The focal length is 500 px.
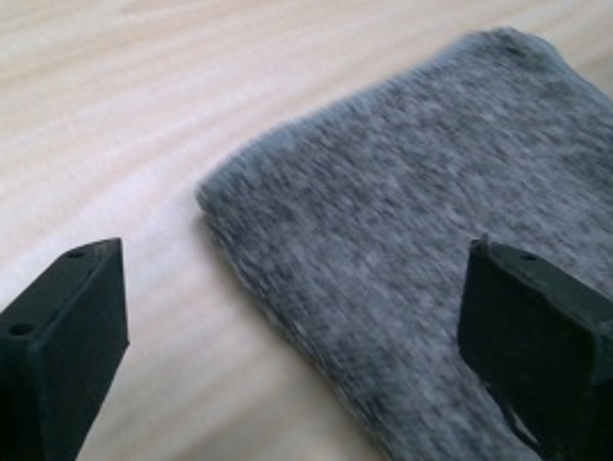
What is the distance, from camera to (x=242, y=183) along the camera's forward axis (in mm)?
135

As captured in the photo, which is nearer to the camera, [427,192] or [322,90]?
[427,192]

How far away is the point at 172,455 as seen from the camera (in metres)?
0.11

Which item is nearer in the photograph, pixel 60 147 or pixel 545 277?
pixel 545 277

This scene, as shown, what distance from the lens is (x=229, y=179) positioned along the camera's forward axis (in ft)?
0.44

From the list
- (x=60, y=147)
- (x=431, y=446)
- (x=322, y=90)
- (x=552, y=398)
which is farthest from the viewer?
(x=322, y=90)

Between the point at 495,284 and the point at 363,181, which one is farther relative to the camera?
the point at 363,181

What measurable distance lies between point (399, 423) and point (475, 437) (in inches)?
0.70

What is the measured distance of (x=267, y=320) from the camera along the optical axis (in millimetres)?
132

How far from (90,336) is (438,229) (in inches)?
3.83

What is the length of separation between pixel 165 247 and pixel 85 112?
52 mm

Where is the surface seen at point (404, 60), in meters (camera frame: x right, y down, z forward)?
(0.036, -0.064, 0.194)

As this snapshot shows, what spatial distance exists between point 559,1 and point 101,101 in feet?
0.68

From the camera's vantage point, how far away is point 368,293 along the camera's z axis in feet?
0.44

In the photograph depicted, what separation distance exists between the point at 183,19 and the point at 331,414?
0.14m

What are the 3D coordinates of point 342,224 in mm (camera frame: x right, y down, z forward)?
(10, -1, 139)

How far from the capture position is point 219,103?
0.16 metres

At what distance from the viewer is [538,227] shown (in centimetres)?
15.6

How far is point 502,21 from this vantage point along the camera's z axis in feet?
0.72

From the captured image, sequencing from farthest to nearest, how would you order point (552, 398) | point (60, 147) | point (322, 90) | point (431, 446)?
point (322, 90) > point (60, 147) > point (431, 446) > point (552, 398)

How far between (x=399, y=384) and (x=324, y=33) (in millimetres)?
131

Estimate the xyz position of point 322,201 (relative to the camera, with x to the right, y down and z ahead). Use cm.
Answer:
(0.4, -0.8, 14.0)

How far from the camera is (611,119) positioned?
177 mm
